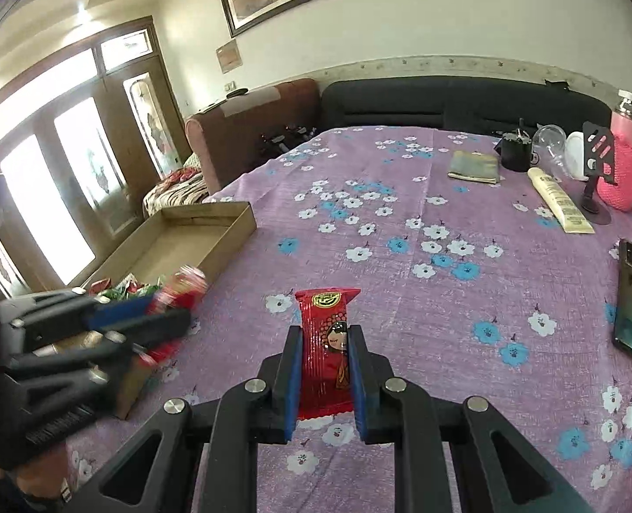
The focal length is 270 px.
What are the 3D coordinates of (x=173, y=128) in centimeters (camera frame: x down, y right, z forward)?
(-158.5, -177.2, 271.7)

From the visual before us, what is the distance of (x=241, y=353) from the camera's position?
207 mm

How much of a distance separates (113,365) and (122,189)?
3224 millimetres

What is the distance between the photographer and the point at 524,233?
0.227 m

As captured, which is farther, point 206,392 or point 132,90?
point 132,90

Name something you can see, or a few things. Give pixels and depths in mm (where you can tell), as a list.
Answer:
- cream tube [560,206]
- phone stand [599,159]
- wallet [475,167]: 357 mm
- brown armchair [248,130]: 1352 mm
- pink bottle [628,165]
- black cup [516,152]: 321 mm

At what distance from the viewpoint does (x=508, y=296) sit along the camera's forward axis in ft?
0.594

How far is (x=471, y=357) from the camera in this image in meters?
0.155

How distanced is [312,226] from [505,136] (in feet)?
1.177

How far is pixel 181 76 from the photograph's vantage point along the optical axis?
2.379m

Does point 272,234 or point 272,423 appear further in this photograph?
point 272,234

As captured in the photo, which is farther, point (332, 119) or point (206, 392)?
point (332, 119)

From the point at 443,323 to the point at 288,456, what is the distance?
14.6cm

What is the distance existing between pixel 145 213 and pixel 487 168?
2964 mm

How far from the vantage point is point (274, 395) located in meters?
0.074

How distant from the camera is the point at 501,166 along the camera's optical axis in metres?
0.357

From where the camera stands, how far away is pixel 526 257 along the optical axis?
8.00 inches

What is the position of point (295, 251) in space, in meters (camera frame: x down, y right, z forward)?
(-0.005, -0.023, 0.298)
